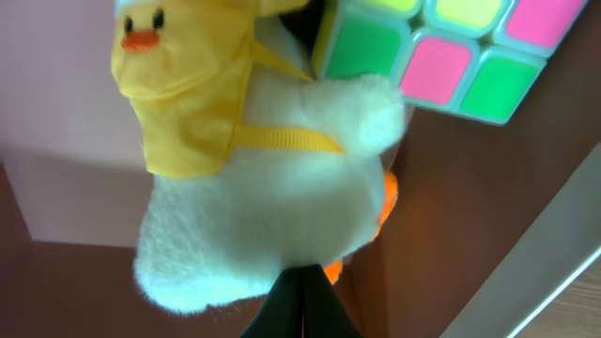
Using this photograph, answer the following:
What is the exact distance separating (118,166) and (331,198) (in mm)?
119

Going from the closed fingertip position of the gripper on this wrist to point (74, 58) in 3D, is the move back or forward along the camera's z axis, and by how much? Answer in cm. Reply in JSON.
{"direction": "forward", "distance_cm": 2.8}

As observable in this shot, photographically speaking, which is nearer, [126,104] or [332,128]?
[332,128]

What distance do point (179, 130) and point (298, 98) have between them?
0.098 ft

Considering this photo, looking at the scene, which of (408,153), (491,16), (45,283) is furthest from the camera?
(45,283)

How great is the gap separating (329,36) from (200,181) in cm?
4.7

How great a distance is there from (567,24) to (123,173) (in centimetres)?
17.4

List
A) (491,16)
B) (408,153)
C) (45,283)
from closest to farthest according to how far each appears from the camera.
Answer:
(491,16) → (408,153) → (45,283)

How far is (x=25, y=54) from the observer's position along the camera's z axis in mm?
121

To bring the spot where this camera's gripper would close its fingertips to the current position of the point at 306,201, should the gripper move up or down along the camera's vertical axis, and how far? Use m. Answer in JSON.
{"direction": "up", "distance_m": 0.026}

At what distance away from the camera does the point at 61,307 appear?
0.156m

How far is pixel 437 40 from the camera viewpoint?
0.068 m

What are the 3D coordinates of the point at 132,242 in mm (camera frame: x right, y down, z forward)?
(-97, 44, 178)

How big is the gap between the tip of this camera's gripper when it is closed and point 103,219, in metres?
0.130

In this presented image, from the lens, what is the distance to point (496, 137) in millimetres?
85

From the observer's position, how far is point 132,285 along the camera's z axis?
0.563ft

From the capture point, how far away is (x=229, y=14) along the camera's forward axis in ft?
0.225

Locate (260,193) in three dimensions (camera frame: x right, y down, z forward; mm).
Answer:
(-10, 7, 79)

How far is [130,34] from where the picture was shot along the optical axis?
0.225 ft

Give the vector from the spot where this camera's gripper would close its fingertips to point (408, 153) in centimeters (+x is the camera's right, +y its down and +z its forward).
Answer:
(4.7, -4.1, 3.5)

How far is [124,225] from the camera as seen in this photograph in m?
0.171

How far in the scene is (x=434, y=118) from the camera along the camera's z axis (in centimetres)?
11.3

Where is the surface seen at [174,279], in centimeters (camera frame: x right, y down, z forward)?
(-3.5, 3.1, 8.5)

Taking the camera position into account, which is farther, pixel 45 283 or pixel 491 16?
pixel 45 283

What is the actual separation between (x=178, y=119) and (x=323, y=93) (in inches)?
1.39

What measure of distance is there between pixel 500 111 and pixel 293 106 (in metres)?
0.054

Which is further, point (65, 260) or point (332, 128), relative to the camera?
point (65, 260)
